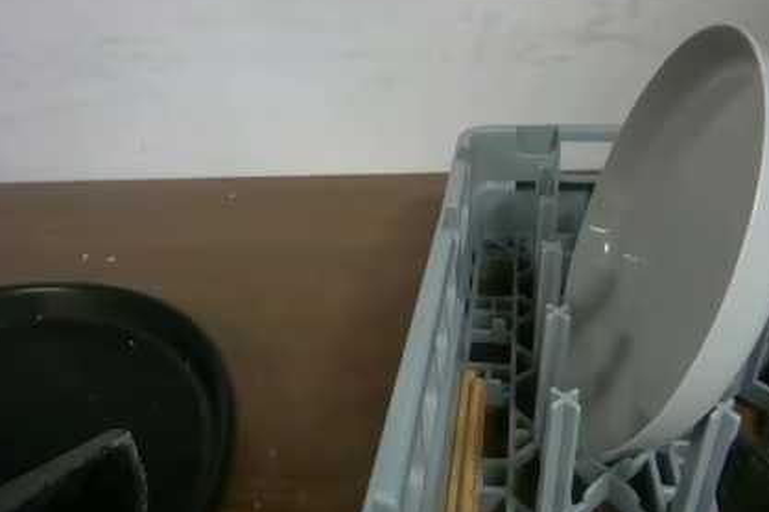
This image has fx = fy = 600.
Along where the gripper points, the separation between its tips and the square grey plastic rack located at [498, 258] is 13 inches.
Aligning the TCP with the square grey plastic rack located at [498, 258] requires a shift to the right.
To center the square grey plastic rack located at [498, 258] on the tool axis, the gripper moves 2 inches right and 5 inches down.
